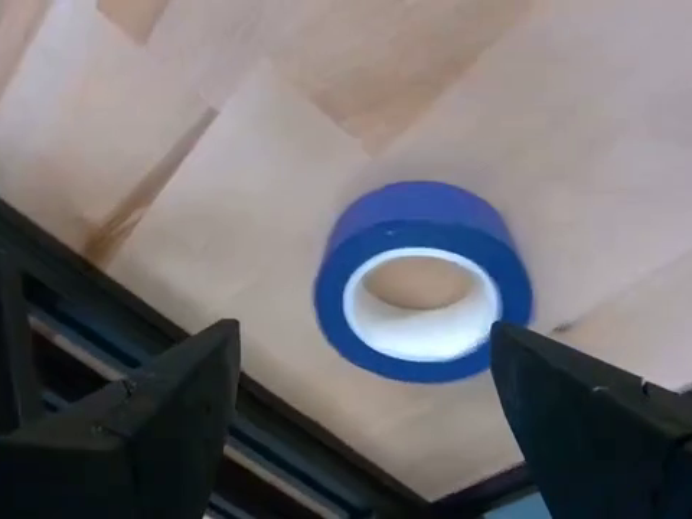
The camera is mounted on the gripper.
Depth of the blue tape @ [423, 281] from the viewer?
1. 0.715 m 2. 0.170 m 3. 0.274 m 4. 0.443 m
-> 2. 0.170 m
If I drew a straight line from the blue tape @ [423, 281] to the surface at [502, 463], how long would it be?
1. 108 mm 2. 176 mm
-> 1. 108 mm
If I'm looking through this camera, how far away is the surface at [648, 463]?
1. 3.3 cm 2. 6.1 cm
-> 2. 6.1 cm
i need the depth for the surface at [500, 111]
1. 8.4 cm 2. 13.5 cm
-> 2. 13.5 cm
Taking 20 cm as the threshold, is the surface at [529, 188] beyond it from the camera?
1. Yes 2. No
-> 2. No
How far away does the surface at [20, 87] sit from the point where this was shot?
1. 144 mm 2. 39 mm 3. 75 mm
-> 1. 144 mm
